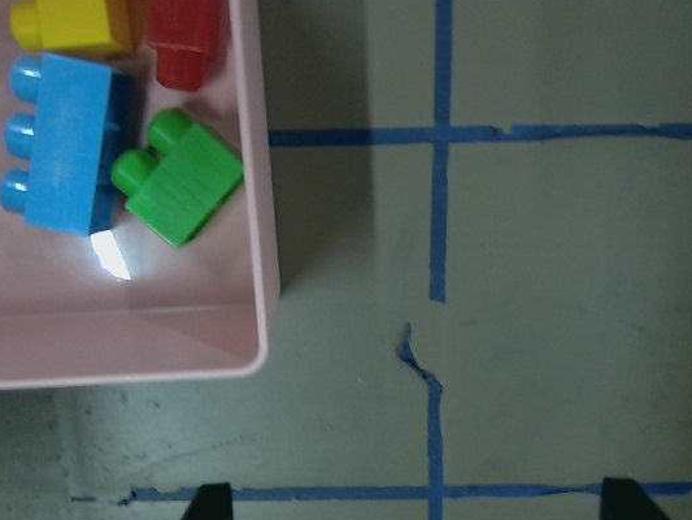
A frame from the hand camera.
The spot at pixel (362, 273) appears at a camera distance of 14.8 inches.
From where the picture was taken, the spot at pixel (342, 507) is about 16.1 inches away.
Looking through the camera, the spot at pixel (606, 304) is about 14.8 inches away.
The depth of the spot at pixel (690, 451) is 15.4 inches.
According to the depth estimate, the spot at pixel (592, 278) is 14.6 inches from the camera.
